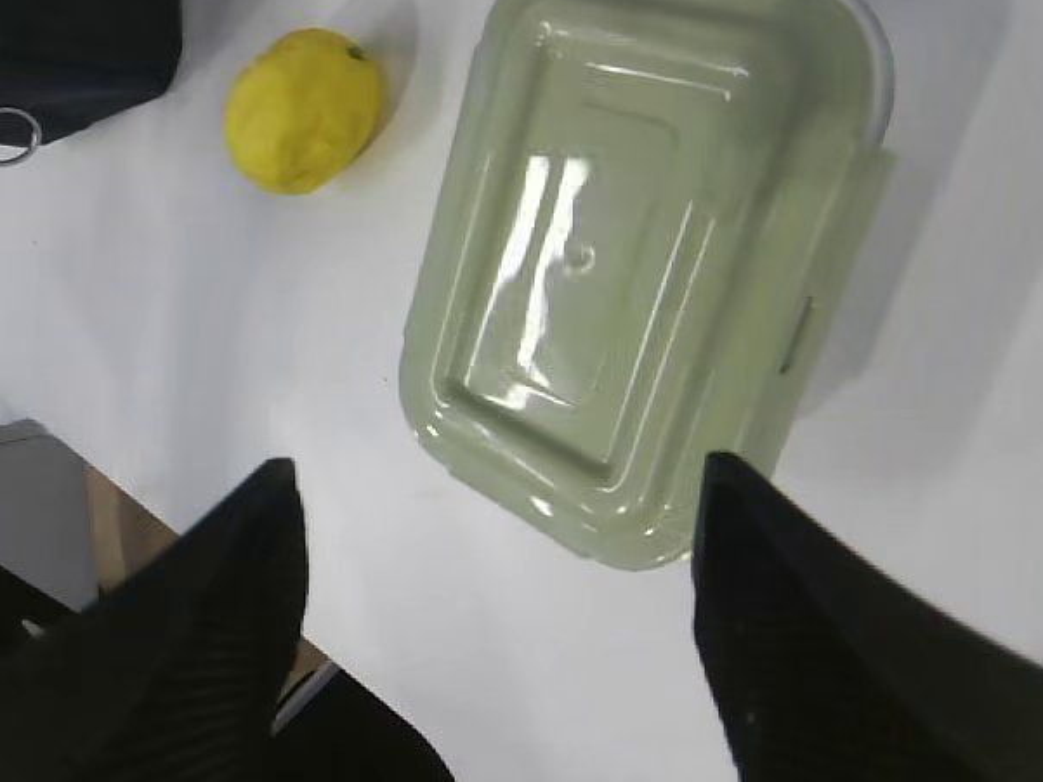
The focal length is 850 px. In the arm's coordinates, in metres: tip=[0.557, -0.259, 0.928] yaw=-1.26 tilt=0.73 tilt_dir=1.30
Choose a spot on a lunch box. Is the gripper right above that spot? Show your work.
Lunch box: at (637, 260)
Spot straight below the gripper: (726, 427)
Error right in the image: about -0.021 m
Error up in the image: about 0.038 m
Image right, in the arm's axes = (cos(yaw), sin(yaw)) = (cos(-1.26), sin(-1.26)) = (0.306, -0.952)
Image up, in the arm's axes = (-sin(yaw), cos(yaw)) = (0.952, 0.306)
Move = error right * image right + error up * image up = -0.021 * (0.306, -0.952) + 0.038 * (0.952, 0.306) = (0.030, 0.032) m
Goal = tip + move = (0.557, -0.259) + (0.030, 0.032) = (0.587, -0.227) m
Length of the move = sqrt(0.030^2 + 0.032^2) = 0.044 m
Lined up (within 0.02 m)? 0.044 >= 0.02, so no
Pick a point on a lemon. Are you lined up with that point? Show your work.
Lemon: at (301, 110)
Spot straight below the gripper: (726, 427)
Error right in the image: about -0.157 m
Error up in the image: about 0.093 m
Image right, in the arm's axes = (cos(yaw), sin(yaw)) = (cos(-1.26), sin(-1.26)) = (0.306, -0.952)
Image up, in the arm's axes = (-sin(yaw), cos(yaw)) = (0.952, 0.306)
Move = error right * image right + error up * image up = -0.157 * (0.306, -0.952) + 0.093 * (0.952, 0.306) = (0.040, 0.178) m
Goal = tip + move = (0.557, -0.259) + (0.040, 0.178) = (0.597, -0.081) m
Length of the move = sqrt(0.040^2 + 0.178^2) = 0.182 m
Lined up (within 0.02 m)? 0.182 >= 0.02, so no
